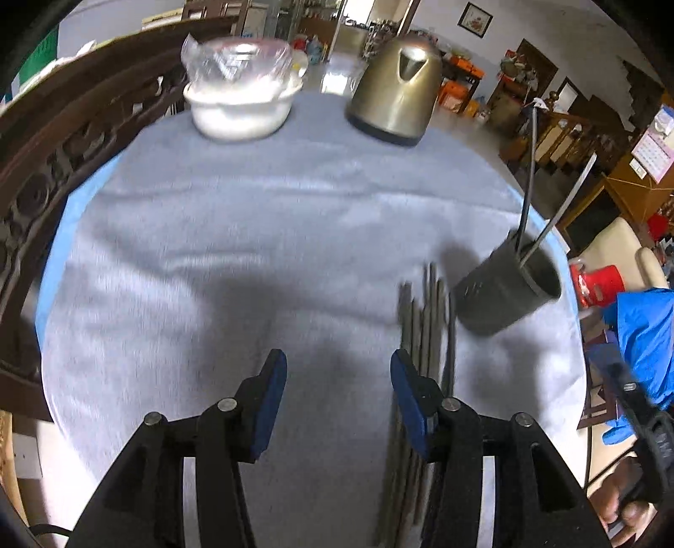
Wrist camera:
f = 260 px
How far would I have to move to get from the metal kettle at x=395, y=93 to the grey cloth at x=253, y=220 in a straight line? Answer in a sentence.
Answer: I get 32.1 cm.
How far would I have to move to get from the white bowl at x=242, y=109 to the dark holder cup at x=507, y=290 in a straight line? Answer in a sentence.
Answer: I get 36.7 cm.
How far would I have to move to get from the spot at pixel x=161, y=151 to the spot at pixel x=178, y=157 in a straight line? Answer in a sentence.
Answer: I get 4.1 cm.
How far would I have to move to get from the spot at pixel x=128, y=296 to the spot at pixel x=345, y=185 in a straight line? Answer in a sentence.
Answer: I get 28.2 cm.
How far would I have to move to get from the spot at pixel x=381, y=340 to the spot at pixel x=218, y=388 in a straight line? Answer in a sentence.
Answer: I get 14.3 cm.
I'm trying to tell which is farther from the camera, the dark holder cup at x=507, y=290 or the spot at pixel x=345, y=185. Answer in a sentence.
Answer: My answer is the spot at pixel x=345, y=185.
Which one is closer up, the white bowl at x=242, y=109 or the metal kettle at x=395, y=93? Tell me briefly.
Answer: The white bowl, by the look of it.
